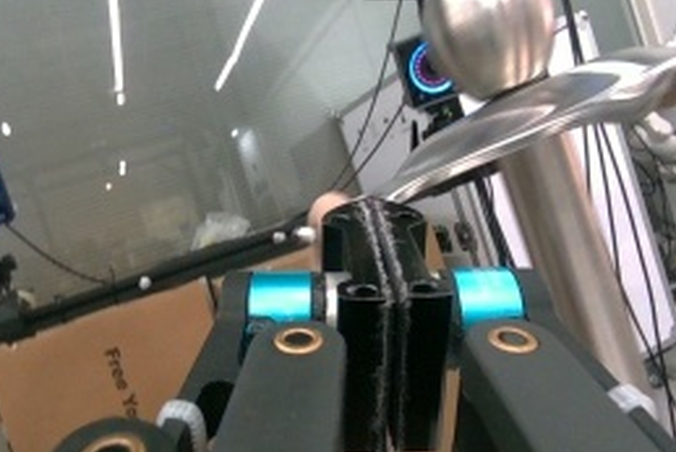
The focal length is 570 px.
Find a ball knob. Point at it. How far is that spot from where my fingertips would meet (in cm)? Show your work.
Where the fingertips would meet: at (356, 261), depth: about 11.2 cm
Ball knob: at (486, 1), depth: about 13.6 cm
Ahead = object depth - fingertip depth = 13.6 - 11.2 = 2.4 cm
Right of the fingertips: about 3.3 cm
Down from the fingertips: about -6.1 cm
Total distance = sqrt(ahead^2 + right^2 + down^2) = sqrt(2.4^2 + 3.3^2 + (-6.1)^2) = 7.3 cm
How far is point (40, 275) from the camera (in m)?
2.35
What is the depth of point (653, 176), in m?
2.44
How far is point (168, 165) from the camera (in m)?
2.55
